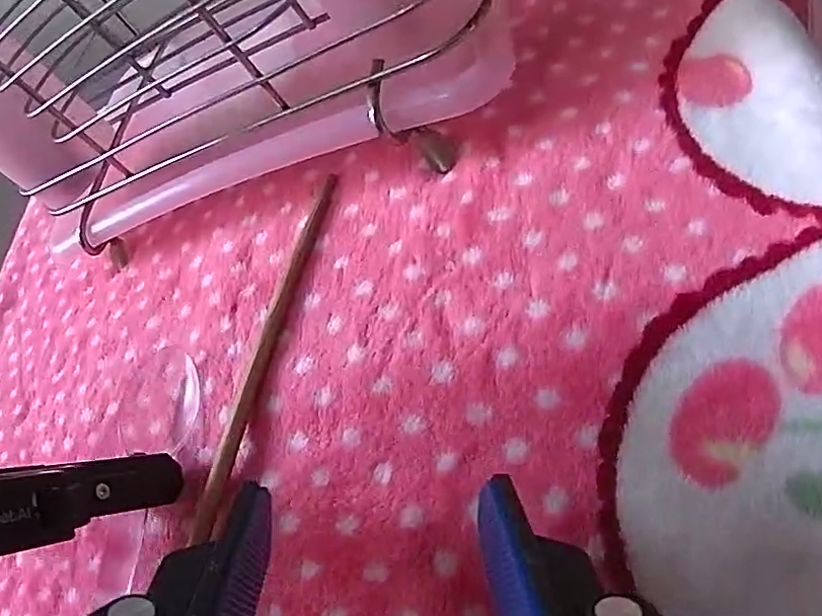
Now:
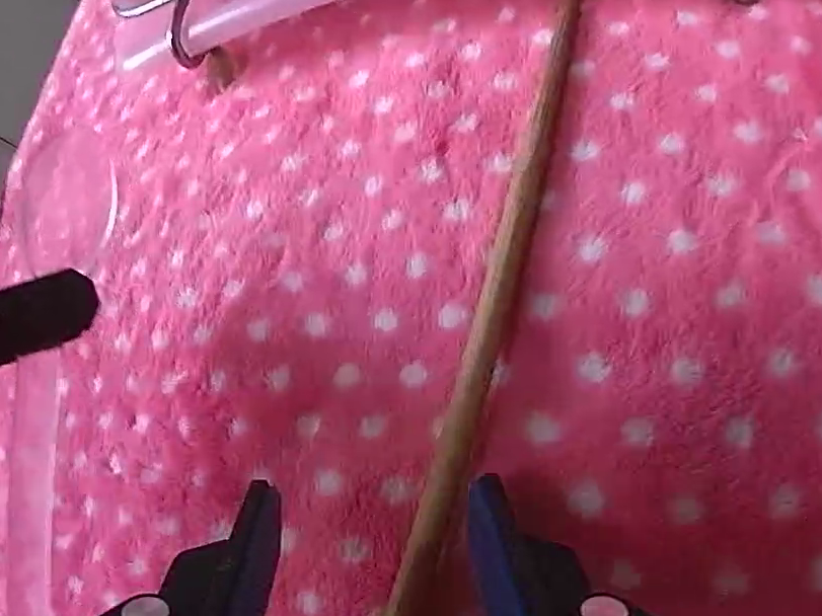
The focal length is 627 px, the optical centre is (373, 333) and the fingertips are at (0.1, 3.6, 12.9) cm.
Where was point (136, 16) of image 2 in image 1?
[60, 215]
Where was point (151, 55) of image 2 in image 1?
[72, 243]
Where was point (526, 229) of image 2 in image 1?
[265, 358]
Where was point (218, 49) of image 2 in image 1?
[116, 239]
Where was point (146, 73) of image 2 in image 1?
[73, 255]
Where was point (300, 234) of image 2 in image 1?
[152, 369]
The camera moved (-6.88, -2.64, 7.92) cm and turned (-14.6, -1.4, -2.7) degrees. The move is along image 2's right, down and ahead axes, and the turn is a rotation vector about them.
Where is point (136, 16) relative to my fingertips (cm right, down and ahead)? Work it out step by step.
In image 1: (60, 215)
Lens distortion: too large to triangulate
Estimated depth: about 21.4 cm
Right of the camera: about -9.5 cm
Down from the camera: about -12.7 cm
From the fingertips = (right, down, depth) - fingertips = (-9.5, -12.7, 21.4) - (0.1, 3.6, 12.9) = (-9.6, -16.3, 8.5) cm
Would closing now pinch that exact spot? no
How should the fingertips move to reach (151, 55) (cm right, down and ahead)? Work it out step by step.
In image 1: (72, 243)
Lens distortion: too large to triangulate
Estimated depth: about 21.0 cm
Right of the camera: about -8.4 cm
Down from the camera: about -10.6 cm
From the fingertips = (right, down, depth) - fingertips = (-8.4, -10.6, 21.0) - (0.1, 3.6, 12.9) = (-8.5, -14.2, 8.1) cm
Would closing now pinch that exact spot? no
